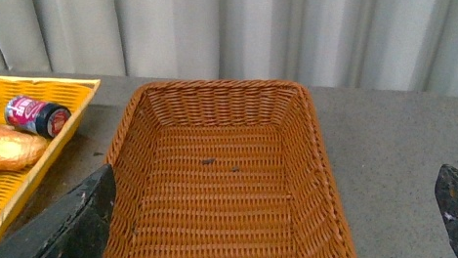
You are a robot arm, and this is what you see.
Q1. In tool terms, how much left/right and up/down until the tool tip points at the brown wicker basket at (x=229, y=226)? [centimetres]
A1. left: 1.5 centimetres, down: 26.4 centimetres

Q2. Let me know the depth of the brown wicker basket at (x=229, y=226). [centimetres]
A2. around 41.1 centimetres

